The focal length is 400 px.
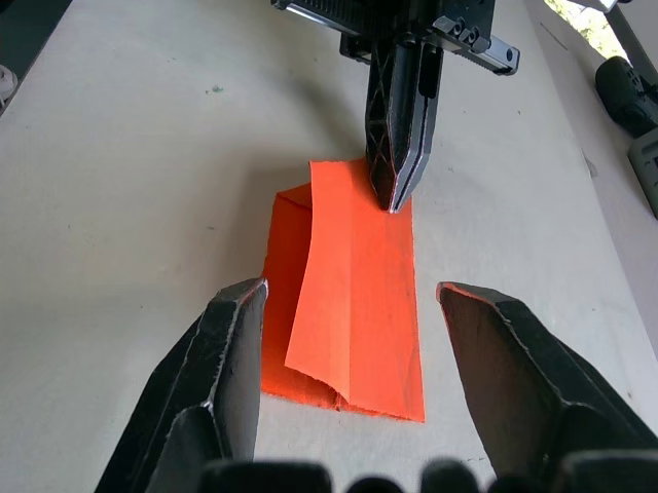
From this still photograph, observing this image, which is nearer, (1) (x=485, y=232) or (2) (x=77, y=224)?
(2) (x=77, y=224)

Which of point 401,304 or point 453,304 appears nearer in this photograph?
point 453,304

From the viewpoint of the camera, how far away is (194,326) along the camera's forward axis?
7.6 cm

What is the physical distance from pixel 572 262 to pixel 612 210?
0.111 m

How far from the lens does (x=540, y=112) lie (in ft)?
1.102

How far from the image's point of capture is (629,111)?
44.0 centimetres

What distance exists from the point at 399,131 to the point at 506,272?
0.353 ft

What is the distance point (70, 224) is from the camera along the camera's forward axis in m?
0.120

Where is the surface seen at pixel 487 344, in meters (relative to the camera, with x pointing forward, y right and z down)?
(0.080, 0.031, 0.020)

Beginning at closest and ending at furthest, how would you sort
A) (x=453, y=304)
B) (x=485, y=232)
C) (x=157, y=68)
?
(x=453, y=304), (x=157, y=68), (x=485, y=232)

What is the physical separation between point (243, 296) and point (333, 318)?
0.174ft

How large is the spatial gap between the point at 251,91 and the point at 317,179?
0.188ft

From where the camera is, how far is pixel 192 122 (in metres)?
0.158

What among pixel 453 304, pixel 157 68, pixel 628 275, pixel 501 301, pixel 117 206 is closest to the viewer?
pixel 501 301

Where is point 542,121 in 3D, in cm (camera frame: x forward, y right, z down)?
(33.0, 17.5, -10.1)

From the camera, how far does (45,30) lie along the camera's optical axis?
0.468 ft

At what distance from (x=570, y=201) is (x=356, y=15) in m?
0.219

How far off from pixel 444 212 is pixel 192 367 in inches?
7.15

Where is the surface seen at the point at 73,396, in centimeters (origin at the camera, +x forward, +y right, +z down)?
(10.3, -6.7, 4.0)

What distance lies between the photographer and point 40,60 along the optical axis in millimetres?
137

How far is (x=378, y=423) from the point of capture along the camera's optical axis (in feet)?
0.474

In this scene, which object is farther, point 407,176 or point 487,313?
point 407,176

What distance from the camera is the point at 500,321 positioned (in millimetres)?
75
